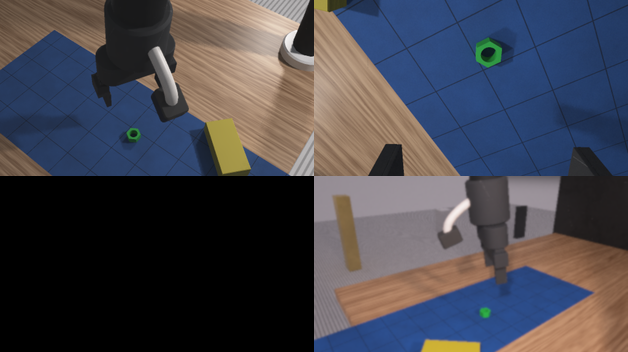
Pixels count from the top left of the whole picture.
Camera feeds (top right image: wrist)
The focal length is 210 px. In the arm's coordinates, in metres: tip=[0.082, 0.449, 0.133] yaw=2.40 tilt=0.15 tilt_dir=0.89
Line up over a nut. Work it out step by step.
Nut: pixel (490, 58)
Going straight down, the gripper lands at: (475, 65)
Offset right in the image: about 0.012 m
Offset up in the image: about 0.008 m
Image right, in the arm's axes = (cos(yaw), sin(yaw)) = (cos(2.40), sin(2.40)) = (-0.737, 0.675)
Image up, in the arm's axes = (-sin(yaw), cos(yaw)) = (-0.675, -0.737)
Move = offset right * image right + offset up * image up = 0.012 * (-0.737, 0.675) + 0.008 * (-0.675, -0.737) = (-0.014, 0.002) m
New position = tip + move = (0.082, 0.449) + (-0.014, 0.002) = (0.068, 0.451) m
Length of the move = sqrt((-0.014)^2 + 0.002^2) = 0.014 m
Lined up before the move (within 0.02 m)? 0.014 < 0.02, so yes
